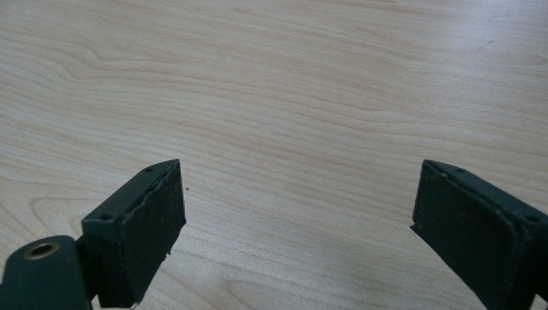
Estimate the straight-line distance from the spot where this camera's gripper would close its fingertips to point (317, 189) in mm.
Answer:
39

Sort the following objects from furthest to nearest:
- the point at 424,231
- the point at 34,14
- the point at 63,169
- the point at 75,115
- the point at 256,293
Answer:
1. the point at 34,14
2. the point at 75,115
3. the point at 63,169
4. the point at 256,293
5. the point at 424,231

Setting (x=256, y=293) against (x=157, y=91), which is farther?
(x=157, y=91)

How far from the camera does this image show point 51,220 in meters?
0.141

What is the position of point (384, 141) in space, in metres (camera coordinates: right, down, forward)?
(0.065, -0.008, 0.165)

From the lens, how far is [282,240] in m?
0.132

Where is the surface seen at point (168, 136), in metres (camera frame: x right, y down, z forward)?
(-0.064, -0.011, 0.172)

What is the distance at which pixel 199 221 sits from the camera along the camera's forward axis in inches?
5.45

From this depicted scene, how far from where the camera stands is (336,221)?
13.6cm

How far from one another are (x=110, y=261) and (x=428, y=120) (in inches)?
7.04

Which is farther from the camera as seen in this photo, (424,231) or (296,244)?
(296,244)

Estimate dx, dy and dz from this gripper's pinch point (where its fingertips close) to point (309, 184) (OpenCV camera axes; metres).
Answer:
(0.010, 0.009, 0.037)

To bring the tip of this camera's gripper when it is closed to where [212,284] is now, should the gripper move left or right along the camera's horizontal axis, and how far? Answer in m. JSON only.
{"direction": "left", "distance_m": 0.035}

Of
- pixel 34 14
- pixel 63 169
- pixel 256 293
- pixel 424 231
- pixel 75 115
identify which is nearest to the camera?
pixel 424 231

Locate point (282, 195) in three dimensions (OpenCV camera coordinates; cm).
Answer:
(0.5, 2.1, 14.6)

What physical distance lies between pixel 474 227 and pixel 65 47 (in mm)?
302

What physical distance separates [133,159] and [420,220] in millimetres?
149

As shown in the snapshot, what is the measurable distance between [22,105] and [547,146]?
333mm

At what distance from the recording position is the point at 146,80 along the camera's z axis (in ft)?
0.674

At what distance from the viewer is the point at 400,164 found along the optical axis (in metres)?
0.155

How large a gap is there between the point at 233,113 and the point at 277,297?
0.113m

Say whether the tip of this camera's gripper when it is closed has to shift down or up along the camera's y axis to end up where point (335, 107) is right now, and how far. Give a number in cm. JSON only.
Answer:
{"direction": "up", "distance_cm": 3.7}

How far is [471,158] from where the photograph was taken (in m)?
0.156

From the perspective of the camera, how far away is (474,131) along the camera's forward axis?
0.551 ft

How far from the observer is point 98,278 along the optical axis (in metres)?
0.064

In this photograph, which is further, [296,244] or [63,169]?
[63,169]

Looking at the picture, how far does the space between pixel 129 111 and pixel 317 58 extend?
140 millimetres
